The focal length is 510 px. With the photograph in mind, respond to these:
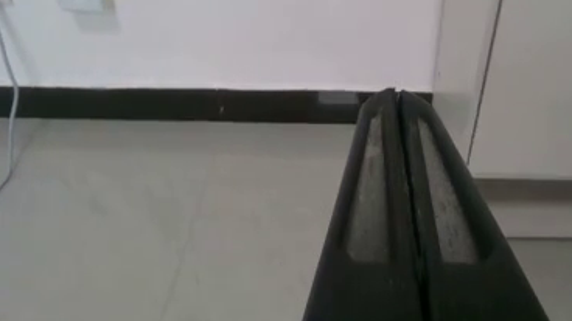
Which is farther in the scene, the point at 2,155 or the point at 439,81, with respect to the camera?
the point at 2,155

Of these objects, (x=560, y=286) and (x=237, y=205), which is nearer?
(x=560, y=286)

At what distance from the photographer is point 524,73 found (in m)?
0.56

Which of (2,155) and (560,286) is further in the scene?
(2,155)

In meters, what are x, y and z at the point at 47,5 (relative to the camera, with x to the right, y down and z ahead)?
(-0.404, -0.267, 0.908)

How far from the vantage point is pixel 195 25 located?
901mm

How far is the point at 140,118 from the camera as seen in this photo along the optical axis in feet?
3.41

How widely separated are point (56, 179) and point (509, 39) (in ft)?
2.61

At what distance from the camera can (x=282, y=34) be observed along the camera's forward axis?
0.89 m

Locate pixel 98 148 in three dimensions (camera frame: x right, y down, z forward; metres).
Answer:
(-0.346, -0.025, 1.003)

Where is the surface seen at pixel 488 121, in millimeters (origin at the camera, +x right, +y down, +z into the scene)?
(257, -49, 617)

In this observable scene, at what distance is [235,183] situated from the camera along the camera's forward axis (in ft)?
3.00

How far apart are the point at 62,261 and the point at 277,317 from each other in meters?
0.35

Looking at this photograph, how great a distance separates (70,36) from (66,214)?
315mm

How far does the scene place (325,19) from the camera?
86.3 centimetres

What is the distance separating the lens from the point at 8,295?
0.81 meters

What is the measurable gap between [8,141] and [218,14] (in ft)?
1.59

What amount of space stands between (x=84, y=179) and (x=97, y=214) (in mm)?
91

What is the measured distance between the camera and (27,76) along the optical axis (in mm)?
1019

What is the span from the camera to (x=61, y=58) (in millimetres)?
980

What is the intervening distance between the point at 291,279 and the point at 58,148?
532 millimetres
